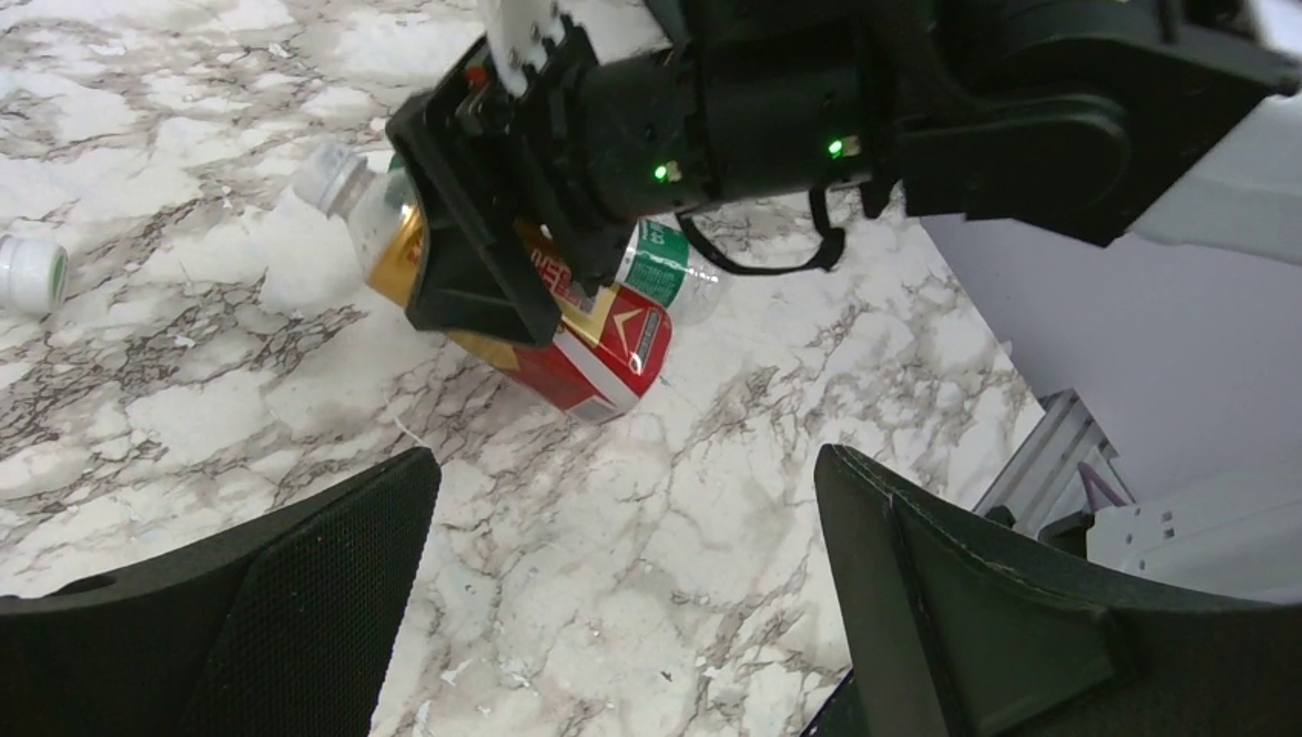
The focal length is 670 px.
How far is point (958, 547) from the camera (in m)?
0.088
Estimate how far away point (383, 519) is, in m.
0.117
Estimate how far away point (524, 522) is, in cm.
39.9
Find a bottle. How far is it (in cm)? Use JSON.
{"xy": [34, 260], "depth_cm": 31.2}
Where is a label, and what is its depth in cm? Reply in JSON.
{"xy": [653, 272], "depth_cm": 43.7}
